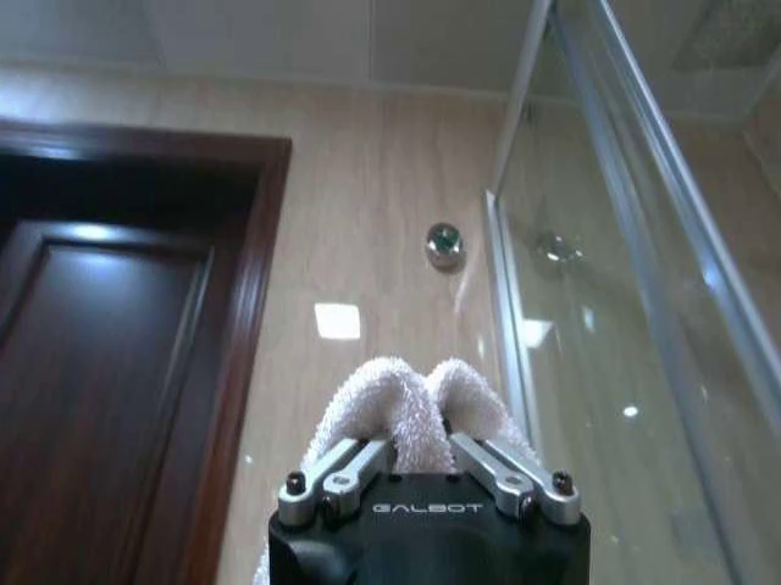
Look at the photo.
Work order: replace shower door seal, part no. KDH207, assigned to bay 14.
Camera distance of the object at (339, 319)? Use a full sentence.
The estimated depth of the object at (339, 319) from the camera is 84.8 centimeters.
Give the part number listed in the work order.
The part number is KDH207.
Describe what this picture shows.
A black gripper holds a fluffy white cloth in a bathroom with a dark wooden door on the left and a glass shower enclosure on the right.
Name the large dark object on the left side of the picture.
It is a dark brown wooden door.
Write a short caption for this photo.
Robot gripper holding a white towel
